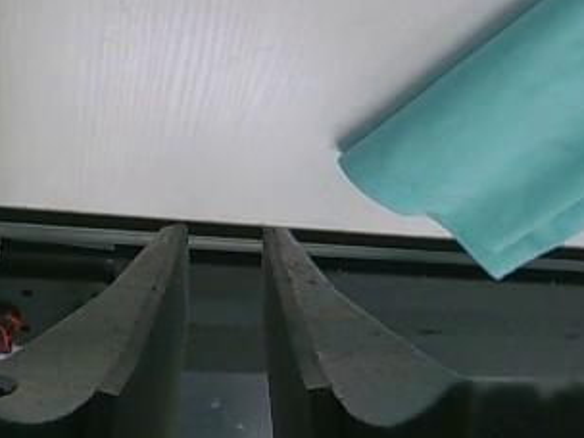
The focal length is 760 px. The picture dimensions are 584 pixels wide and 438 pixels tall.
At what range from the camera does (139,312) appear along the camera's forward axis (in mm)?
98

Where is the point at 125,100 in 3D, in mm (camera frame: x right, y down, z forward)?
(-76, -54, 336)

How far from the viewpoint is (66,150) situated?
1.166 feet

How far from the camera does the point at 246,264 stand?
45.6cm

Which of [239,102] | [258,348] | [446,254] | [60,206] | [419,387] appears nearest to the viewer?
[419,387]

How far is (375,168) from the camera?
1.214 ft

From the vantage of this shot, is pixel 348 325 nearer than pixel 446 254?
Yes

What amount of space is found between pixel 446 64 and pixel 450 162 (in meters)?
0.050

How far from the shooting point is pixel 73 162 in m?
0.364

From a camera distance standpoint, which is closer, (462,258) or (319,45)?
(319,45)

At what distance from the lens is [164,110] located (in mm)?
344

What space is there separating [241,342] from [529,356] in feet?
0.763

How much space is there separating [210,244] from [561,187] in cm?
19.2

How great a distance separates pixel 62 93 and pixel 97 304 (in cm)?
24.8

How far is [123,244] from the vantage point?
1.387 feet

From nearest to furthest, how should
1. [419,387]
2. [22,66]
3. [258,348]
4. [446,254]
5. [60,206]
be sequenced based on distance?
[419,387], [22,66], [60,206], [446,254], [258,348]

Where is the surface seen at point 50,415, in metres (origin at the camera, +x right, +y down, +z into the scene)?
(-0.018, 0.014, 0.056)

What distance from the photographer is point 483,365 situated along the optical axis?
607 millimetres

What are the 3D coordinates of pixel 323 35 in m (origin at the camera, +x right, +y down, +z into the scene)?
(0.013, -0.079, 0.322)

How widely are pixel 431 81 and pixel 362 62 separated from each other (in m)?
0.038

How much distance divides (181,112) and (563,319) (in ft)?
1.137

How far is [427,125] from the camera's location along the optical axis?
1.158 ft

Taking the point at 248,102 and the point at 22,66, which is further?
the point at 248,102
